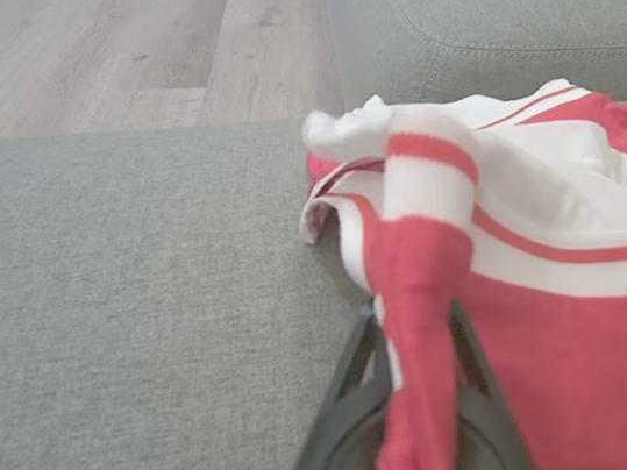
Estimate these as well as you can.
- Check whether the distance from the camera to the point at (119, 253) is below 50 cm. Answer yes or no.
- Yes
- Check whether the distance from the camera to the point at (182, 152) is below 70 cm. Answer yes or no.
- Yes
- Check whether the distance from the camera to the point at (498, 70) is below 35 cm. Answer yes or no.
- No
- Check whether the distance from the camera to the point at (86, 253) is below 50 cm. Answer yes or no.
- Yes
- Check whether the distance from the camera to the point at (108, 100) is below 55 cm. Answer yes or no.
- No
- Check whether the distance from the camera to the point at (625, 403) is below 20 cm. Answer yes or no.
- Yes
